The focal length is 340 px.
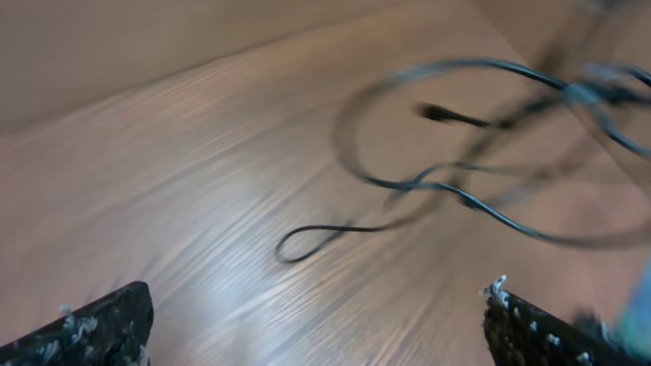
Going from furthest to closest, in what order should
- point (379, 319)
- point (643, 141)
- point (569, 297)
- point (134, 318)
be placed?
point (643, 141) → point (569, 297) → point (379, 319) → point (134, 318)

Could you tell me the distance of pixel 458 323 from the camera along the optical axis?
0.551 meters

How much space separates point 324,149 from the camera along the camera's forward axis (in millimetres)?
601

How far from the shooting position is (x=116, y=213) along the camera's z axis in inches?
18.22

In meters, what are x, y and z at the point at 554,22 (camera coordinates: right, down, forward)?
(0.536, -0.376, 0.798)

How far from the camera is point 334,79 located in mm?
669

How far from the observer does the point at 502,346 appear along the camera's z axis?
8.7 centimetres

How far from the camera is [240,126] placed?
0.570 metres

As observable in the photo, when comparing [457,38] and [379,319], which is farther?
[457,38]

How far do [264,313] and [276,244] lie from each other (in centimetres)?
9.9

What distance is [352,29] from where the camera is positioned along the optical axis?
740mm

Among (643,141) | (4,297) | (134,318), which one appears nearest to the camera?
(134,318)

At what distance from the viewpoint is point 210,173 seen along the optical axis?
0.524 metres

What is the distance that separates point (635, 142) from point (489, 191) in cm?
42.0

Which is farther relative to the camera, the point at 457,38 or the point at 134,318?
the point at 457,38

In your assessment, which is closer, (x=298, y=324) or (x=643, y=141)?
(x=298, y=324)

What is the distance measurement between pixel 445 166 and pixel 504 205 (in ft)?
0.467

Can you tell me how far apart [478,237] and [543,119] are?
1.307 feet

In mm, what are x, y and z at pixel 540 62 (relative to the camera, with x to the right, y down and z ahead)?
(542, -303, 858)

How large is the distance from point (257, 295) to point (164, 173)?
0.225 m

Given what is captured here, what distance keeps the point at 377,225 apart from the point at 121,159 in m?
0.404

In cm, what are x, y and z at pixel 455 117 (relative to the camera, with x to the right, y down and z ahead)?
(27.5, -13.9, 72.9)

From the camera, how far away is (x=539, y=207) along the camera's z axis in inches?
27.67
